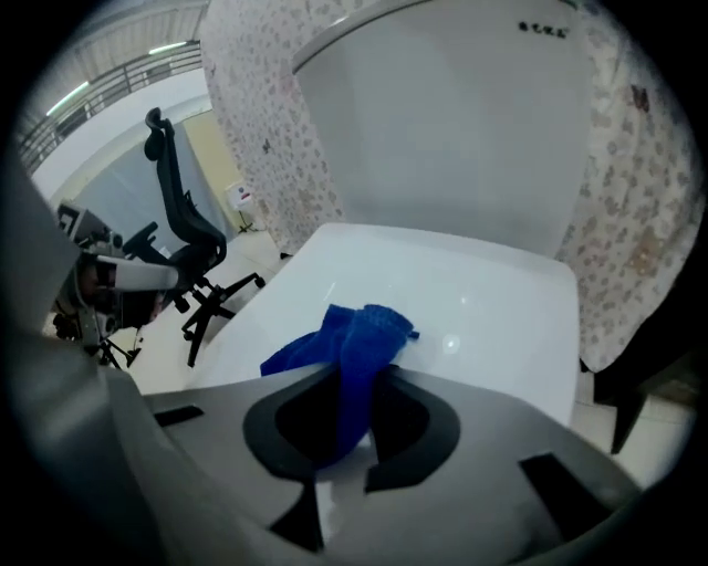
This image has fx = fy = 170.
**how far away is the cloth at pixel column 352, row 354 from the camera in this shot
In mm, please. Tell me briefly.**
Approximately 87 mm.

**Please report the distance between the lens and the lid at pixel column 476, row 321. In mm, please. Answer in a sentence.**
I'd say 113 mm.

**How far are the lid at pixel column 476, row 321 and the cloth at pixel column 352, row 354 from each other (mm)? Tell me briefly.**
Approximately 102 mm.

